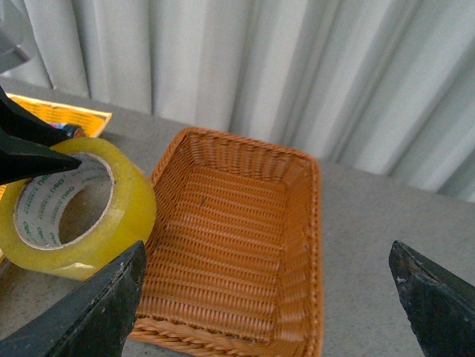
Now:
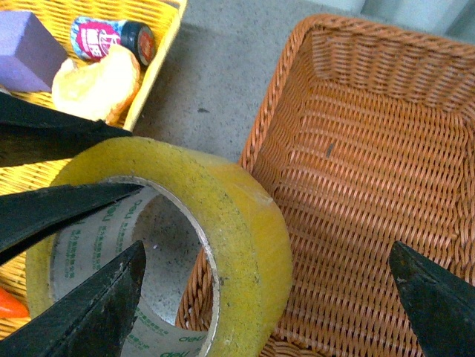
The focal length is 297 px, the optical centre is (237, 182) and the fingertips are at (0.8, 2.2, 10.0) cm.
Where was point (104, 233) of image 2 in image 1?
[48, 199]
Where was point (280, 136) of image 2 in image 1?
[168, 190]
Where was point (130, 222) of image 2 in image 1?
[63, 202]
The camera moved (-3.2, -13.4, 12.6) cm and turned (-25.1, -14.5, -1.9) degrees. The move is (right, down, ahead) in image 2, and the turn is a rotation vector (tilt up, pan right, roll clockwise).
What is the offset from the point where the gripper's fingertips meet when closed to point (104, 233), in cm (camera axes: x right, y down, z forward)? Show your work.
Match in image 1: (48, 199)
Lens distortion: small
With the camera's turn undone = (48, 199) rotated by (25.1, 14.5, 1.9) degrees = (134, 64)
Disparity in y = 64 − 233 = -169 px
Pixels from centre = 64 − 182 = -118 px
Depth = (focal length × move down − pixels from centre × move ahead) / disparity = (297 × (-13.4) − (-118) × 12.6) / (-169) = (-3979.8 − (-1486.8)) / (-169) = -2493 / (-169) = 14.8 cm
Right of the camera = (x − centre x) × depth / focal length = (104 − 237) × 14.8 / 297 = -6.6 cm
Down from the camera = (y − centre y) × depth / focal length = (233 − 182) × 14.8 / 297 = 2.5 cm
Offset = (right, down, depth) − fingertips = (-6.6, 2.5, 14.8) − (0.8, 2.2, 10.0) = (-7.4, 0.3, 4.8) cm
Between the fingers? no
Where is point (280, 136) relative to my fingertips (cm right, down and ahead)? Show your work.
Match in image 1: (168, 190)
Lens distortion: small
With the camera's turn undone = (168, 190) rotated by (25.1, 14.5, 1.9) degrees = (245, 52)
Disparity in y = 52 − 136 = -84 px
Pixels from centre = 52 − 182 = -130 px
Depth = (focal length × move down − pixels from centre × move ahead) / disparity = (297 × (-13.4) − (-130) × 12.6) / (-84) = (-3979.8 − (-1638)) / (-84) = -2341.8 / (-84) = 27.9 cm
Right of the camera = (x − centre x) × depth / focal length = (280 − 237) × 27.9 / 297 = 4.0 cm
Down from the camera = (y − centre y) × depth / focal length = (136 − 182) × 27.9 / 297 = -4.3 cm
Offset = (right, down, depth) − fingertips = (4.0, -4.3, 27.9) − (0.8, 2.2, 10.0) = (3.2, -6.5, 17.9) cm
Between the fingers? no
